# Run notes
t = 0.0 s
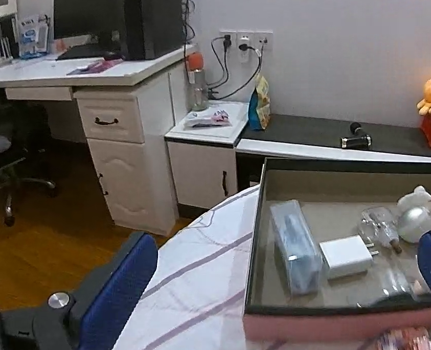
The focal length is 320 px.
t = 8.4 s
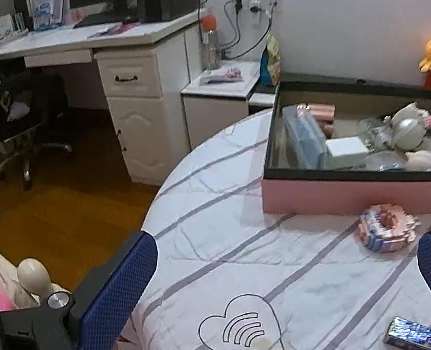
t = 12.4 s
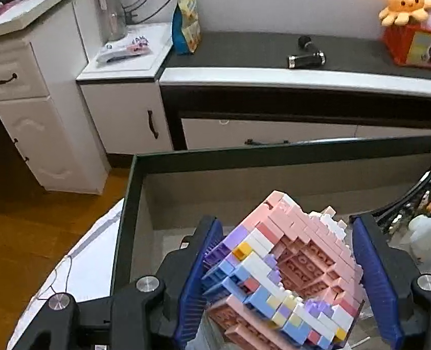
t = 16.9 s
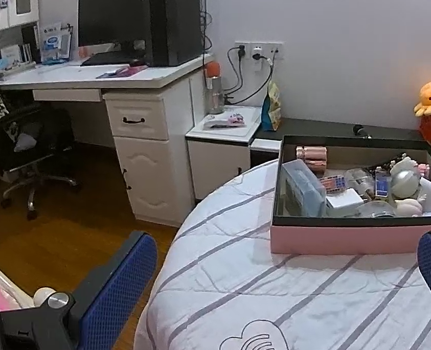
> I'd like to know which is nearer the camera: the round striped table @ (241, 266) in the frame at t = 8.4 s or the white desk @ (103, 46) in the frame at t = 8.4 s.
The round striped table.
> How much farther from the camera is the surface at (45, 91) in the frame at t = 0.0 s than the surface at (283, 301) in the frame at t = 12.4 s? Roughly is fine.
109 cm.
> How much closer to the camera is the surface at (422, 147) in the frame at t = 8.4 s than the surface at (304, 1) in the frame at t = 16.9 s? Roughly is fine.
88 cm.
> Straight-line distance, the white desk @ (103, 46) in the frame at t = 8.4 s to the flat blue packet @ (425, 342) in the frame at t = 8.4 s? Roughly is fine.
130 cm.
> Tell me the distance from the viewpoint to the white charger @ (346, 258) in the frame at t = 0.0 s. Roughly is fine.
30 cm.
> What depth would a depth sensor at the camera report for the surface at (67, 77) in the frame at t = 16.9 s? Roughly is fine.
139 cm.
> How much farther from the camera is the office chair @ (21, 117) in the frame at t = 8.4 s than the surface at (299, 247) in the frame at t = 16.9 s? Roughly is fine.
109 cm.
